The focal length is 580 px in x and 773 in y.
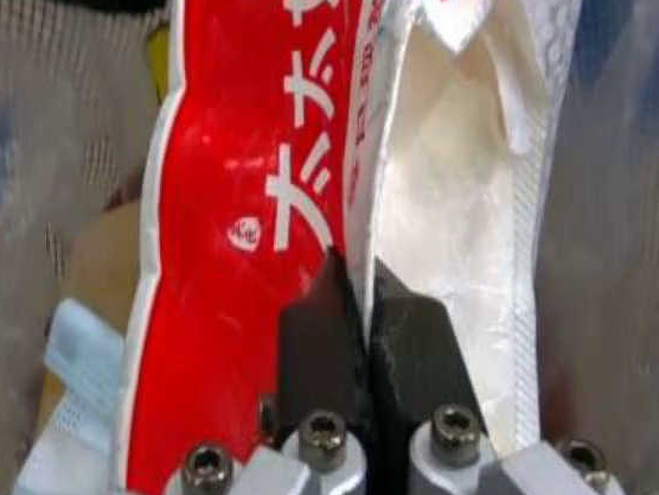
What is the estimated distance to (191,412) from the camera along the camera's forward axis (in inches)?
5.43

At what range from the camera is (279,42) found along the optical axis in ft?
0.51

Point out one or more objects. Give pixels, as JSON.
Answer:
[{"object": "light-blue scrap", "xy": [68, 418]}]

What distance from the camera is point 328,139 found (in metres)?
0.15

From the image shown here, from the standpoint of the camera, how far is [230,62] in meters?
0.16

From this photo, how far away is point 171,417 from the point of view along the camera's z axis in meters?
0.14

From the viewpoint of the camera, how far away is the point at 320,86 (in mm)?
151

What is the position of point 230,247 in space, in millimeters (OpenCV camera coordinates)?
(-26, 0, 148)

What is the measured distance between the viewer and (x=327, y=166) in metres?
0.15

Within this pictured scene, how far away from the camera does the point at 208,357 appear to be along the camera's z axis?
142 millimetres
